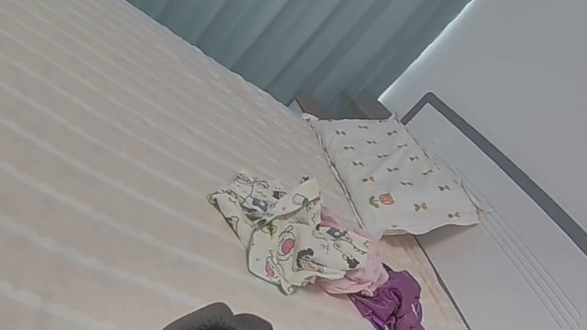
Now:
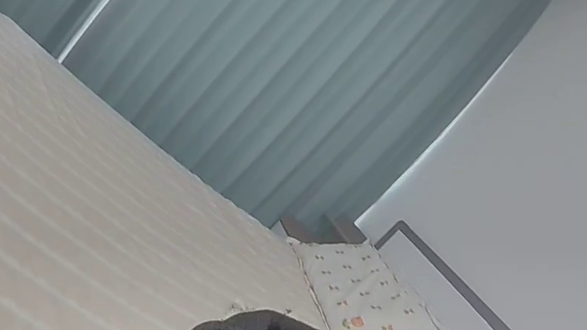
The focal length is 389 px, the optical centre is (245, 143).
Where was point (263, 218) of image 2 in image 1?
[279, 95]
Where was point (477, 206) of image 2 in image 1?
[516, 73]
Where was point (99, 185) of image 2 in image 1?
[68, 45]
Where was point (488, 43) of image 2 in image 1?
out of view
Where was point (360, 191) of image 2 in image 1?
[384, 63]
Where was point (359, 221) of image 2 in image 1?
[382, 97]
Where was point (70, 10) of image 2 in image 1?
out of view
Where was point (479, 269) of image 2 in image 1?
[521, 142]
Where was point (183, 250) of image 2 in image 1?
[175, 115]
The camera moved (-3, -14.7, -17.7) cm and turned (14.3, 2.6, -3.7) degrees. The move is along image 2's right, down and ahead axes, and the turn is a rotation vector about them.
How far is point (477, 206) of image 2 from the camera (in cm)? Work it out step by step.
Match in image 1: (516, 73)
Lens distortion: too large to triangulate
Depth by eye ≈ 156.1 cm
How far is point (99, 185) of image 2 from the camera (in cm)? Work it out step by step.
Match in image 1: (68, 45)
Lens distortion: too large to triangulate
Depth by eye ≈ 96.0 cm
